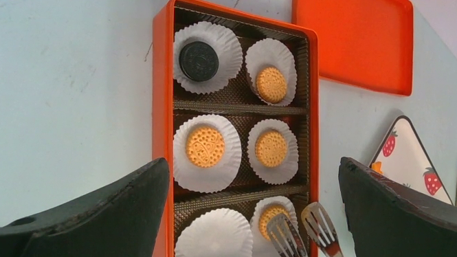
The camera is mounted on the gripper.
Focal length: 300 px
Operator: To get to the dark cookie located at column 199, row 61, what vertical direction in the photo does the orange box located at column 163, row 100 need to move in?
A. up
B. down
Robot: A. up
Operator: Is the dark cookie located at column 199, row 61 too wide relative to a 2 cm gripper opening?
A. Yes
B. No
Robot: A. Yes
